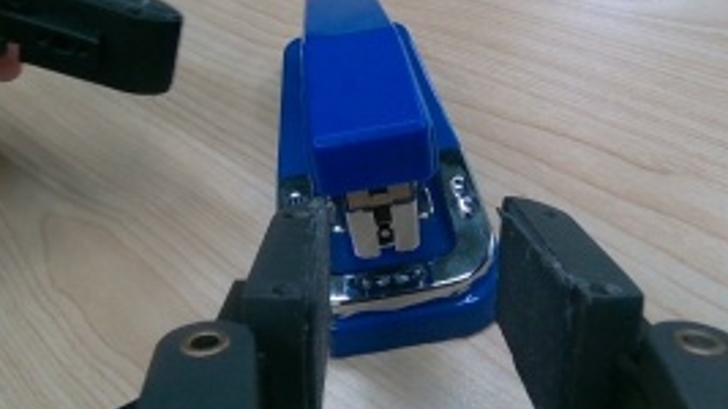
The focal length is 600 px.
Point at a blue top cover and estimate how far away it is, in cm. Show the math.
Pixel: (369, 129)
Endpoints: (305, 98), (415, 80)
Span in the image = sqrt((415 - 305)**2 + (98 - 80)**2) = 111 px
Real span ~ 2.2 cm
Distance = focal length * real span / span in the image = 600 * 2.2 / 111 = 11.9 cm
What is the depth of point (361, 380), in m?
0.14
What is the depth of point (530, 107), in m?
0.20
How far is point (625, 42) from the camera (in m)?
0.22
